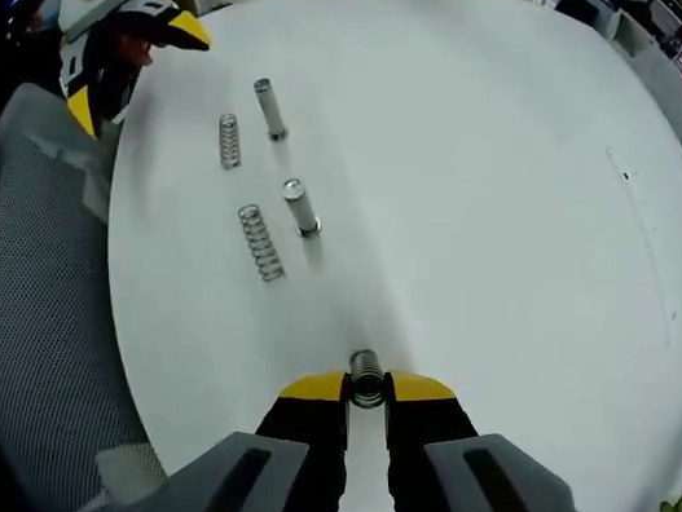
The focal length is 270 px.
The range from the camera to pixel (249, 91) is 221 mm.
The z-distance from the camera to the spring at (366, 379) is 115 mm.
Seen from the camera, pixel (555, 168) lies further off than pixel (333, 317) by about 27 mm.
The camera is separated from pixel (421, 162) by 195 mm.
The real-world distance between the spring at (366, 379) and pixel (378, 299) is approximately 63 mm.
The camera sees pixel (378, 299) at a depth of 170 mm.
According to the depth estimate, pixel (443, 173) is 192 mm from the camera.
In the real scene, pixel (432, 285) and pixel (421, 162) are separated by 94 mm, point to point.
